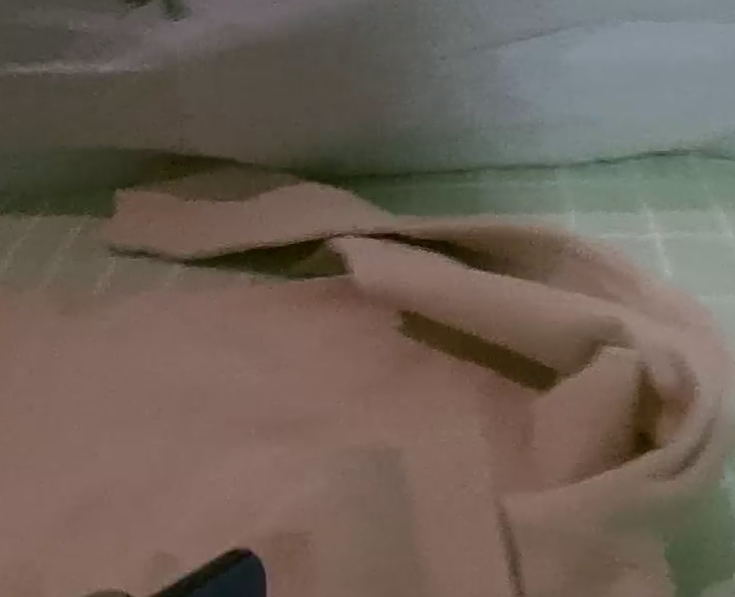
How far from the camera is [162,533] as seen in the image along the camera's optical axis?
0.769 feet

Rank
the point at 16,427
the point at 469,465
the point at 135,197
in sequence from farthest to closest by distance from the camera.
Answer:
1. the point at 135,197
2. the point at 16,427
3. the point at 469,465

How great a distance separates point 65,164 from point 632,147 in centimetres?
30.0

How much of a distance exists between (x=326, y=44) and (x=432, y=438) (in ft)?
0.546

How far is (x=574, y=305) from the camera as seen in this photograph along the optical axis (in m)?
0.238

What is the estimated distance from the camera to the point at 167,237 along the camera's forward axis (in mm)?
359

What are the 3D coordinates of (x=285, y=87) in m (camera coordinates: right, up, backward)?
(-0.038, 0.092, -0.317)

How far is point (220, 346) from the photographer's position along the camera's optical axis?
300mm

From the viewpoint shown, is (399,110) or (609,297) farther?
(399,110)

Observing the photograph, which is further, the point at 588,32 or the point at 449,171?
the point at 449,171

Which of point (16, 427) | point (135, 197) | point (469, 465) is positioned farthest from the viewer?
point (135, 197)

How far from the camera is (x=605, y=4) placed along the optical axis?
266 millimetres

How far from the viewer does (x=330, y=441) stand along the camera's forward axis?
0.820ft

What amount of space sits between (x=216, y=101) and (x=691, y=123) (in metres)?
0.217

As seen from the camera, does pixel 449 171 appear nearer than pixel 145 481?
No

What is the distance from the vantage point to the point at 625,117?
311 millimetres

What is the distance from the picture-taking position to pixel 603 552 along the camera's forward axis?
0.614 ft

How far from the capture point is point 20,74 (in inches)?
13.12

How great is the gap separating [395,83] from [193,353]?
14.0 cm

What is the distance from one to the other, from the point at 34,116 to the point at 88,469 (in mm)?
200

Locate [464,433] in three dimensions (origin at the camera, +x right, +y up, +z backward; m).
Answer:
(0.032, -0.045, -0.243)

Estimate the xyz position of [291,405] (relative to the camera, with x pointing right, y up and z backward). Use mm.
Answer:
(-28, -38, -269)

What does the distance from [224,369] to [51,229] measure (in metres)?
0.183
